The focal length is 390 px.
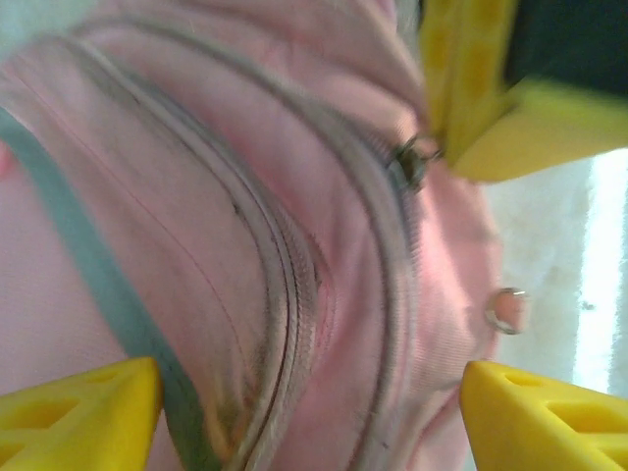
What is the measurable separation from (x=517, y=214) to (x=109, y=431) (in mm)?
187

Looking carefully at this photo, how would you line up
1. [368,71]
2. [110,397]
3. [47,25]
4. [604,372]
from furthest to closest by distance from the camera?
[47,25], [604,372], [368,71], [110,397]

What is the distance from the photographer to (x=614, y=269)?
17.2 cm

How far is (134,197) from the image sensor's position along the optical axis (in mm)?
128

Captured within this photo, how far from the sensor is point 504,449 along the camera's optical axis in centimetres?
7.6

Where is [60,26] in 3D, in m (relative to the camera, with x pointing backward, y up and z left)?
(-0.290, 0.162, 0.188)

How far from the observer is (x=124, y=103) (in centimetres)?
14.0

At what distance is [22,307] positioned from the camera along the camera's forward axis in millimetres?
131

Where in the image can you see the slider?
(410, 160)

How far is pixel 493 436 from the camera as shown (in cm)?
8.0

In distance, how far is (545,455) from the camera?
0.064 m

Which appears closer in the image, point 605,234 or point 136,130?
point 136,130

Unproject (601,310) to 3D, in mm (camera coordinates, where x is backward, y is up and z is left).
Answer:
(-172, -32, -132)

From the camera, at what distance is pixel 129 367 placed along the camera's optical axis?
84 mm

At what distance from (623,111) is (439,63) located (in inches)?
1.49

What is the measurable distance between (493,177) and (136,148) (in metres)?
0.112

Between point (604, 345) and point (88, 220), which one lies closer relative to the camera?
point (88, 220)

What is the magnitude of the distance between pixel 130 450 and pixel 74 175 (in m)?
0.101
